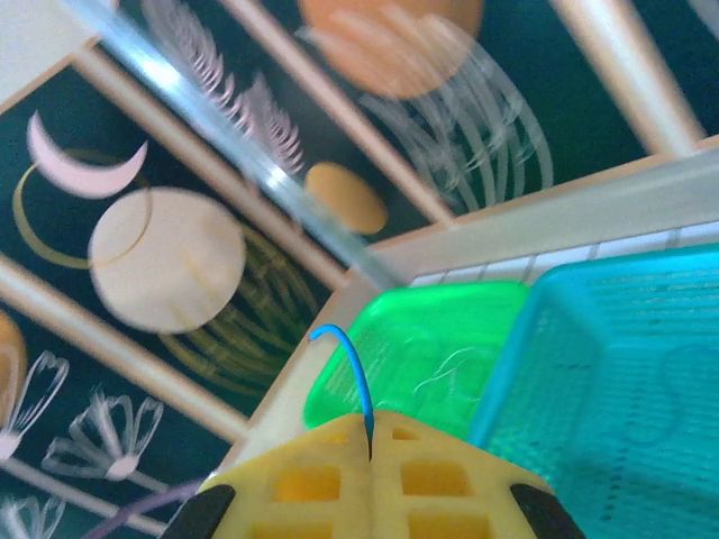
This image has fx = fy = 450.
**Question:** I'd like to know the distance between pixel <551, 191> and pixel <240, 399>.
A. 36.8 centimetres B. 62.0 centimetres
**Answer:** B

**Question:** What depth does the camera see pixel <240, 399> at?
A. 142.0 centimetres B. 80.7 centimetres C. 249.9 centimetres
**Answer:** B

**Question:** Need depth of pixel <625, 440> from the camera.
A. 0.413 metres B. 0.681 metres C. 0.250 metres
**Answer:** A

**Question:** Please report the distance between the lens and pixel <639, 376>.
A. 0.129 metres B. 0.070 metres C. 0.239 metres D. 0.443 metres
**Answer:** D

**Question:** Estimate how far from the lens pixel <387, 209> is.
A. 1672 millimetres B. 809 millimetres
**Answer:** B

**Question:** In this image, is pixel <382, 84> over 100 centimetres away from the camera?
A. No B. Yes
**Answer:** A

